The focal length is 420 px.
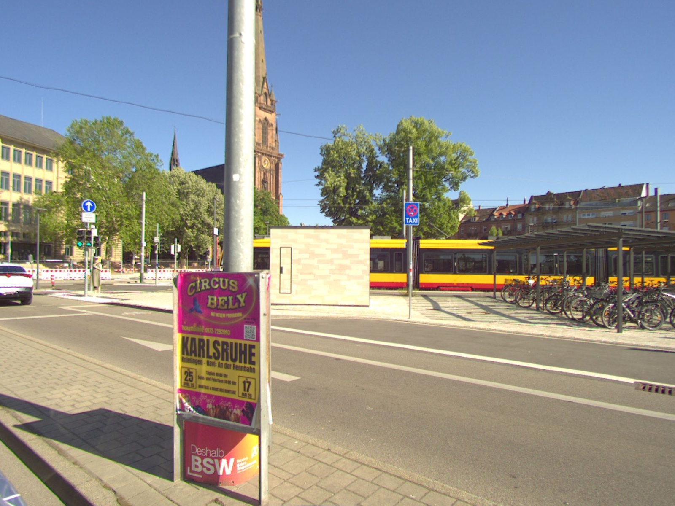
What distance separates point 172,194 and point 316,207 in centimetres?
2234

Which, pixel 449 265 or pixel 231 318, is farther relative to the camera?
pixel 449 265

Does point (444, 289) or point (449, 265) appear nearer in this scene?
point (444, 289)

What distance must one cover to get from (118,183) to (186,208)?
11.4m

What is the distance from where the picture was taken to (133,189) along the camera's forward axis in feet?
175

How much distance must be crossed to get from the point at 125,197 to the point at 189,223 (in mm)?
9612

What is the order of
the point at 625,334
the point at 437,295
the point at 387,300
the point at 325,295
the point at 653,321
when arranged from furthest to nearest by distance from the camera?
the point at 437,295 > the point at 387,300 > the point at 325,295 > the point at 653,321 > the point at 625,334

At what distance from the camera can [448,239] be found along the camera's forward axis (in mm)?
27978

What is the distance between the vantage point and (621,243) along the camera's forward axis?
12773mm

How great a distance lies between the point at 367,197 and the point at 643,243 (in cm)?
4216

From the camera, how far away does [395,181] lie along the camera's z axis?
52.7m

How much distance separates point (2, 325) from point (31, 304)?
18.4 feet

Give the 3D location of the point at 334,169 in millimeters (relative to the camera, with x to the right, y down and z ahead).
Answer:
(-470, -11481, 59412)

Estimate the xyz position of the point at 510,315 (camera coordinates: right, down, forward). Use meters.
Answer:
(5.51, 1.95, 13.83)

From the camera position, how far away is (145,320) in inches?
457

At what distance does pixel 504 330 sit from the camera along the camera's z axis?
1003cm

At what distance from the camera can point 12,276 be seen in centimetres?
1368

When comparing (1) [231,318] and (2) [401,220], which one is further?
(2) [401,220]

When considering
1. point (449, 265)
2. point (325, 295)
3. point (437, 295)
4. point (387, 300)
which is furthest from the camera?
point (449, 265)

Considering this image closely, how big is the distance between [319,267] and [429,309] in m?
4.49

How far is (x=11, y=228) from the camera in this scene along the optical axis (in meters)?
59.6

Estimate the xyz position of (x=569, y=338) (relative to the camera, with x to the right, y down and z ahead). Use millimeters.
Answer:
(4867, 1739, 9175)

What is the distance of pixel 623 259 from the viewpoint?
411 inches
